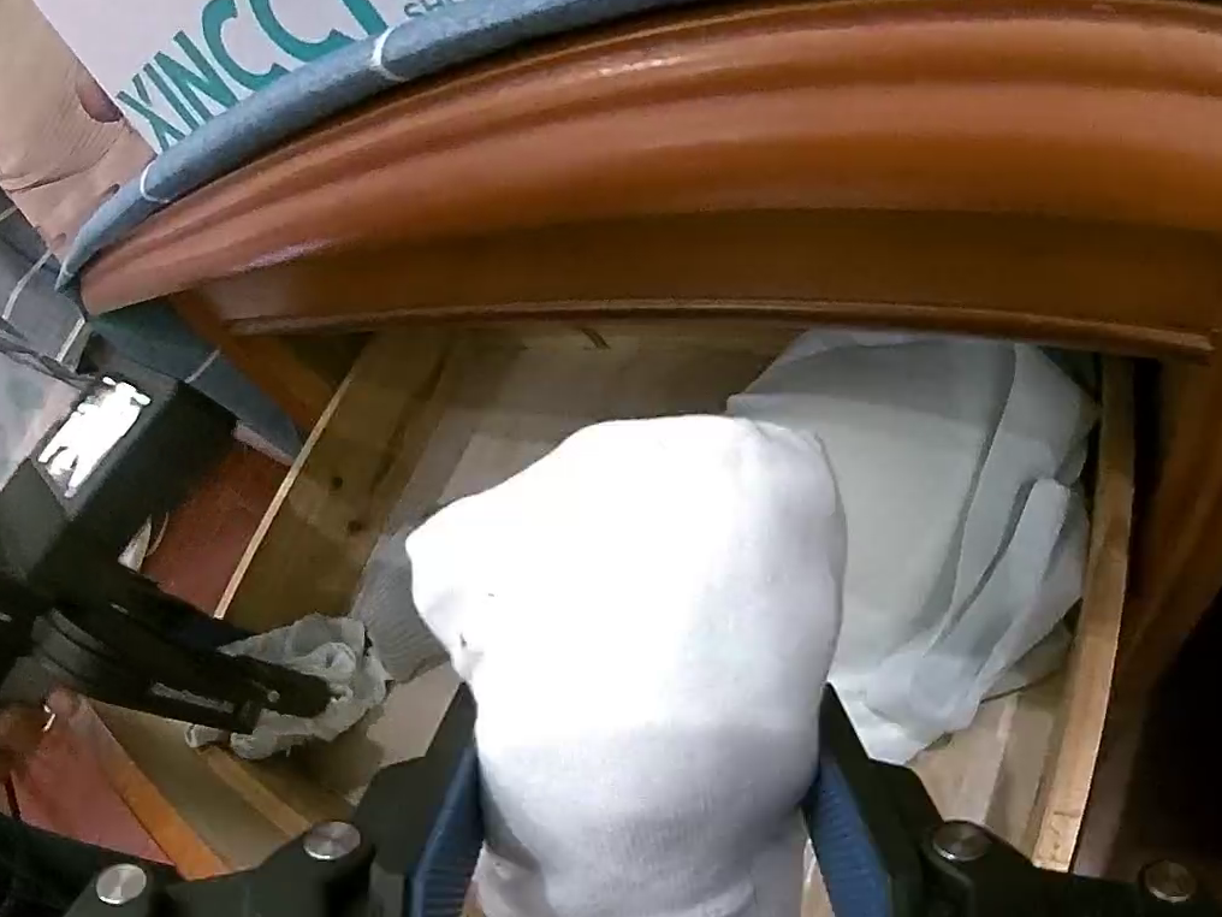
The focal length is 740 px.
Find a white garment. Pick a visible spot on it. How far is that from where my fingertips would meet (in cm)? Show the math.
Where the fingertips would meet: pixel (651, 704), depth ≈ 12.9 cm
White garment: pixel (633, 605), depth ≈ 9.5 cm
Ahead = object depth − fingertip depth = 9.5 − 12.9 = -3.4 cm
Right of the fingertips ≈ -0.3 cm
Down from the fingertips ≈ -2.3 cm
Straight-line distance = √(ahead² + right² + down²) = √((-3.4)² + (-0.3)² + (-2.3)²) = 4.1 cm
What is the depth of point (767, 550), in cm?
9.8
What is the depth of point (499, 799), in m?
0.093
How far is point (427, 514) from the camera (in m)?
0.393
